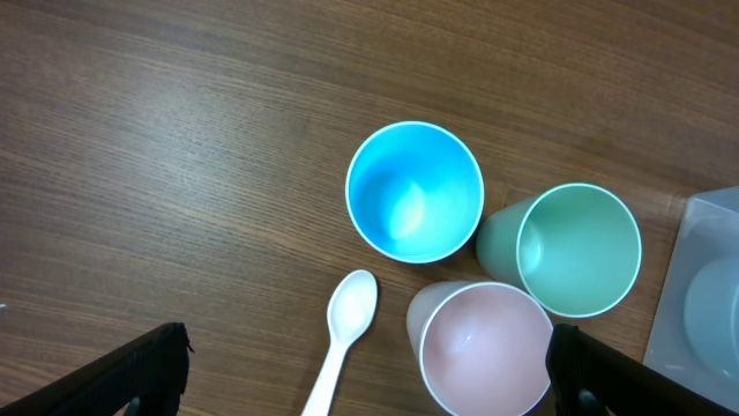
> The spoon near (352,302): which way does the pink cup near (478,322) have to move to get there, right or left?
left
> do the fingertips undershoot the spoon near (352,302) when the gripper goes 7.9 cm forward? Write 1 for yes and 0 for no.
1
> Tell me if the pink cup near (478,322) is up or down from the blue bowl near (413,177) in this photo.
down
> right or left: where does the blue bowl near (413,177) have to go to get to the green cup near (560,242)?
right
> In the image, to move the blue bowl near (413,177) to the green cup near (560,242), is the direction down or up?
down
